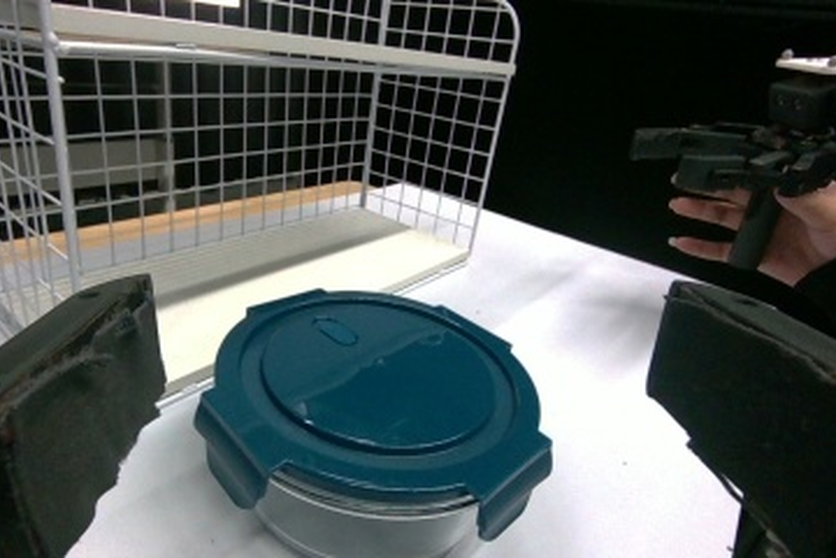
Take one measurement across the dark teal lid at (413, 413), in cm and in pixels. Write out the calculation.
True size ≈ 14.0 cm
Edge pixels: (214, 387), (536, 429)
Size in the image = sqrt((536 - 214)^2 + (429 - 387)^2) = 325 px
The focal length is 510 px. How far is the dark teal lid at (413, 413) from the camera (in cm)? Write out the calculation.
Depth = focal length * true size / size in the image = 510 * 14.0 / 325 = 22.0 cm
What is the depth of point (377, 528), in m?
0.19
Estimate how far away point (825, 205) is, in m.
0.38
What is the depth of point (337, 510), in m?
0.19
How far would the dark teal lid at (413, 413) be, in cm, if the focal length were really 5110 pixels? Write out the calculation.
Depth = focal length * true size / size in the image = 5110 * 14.0 / 325 = 220.1 cm
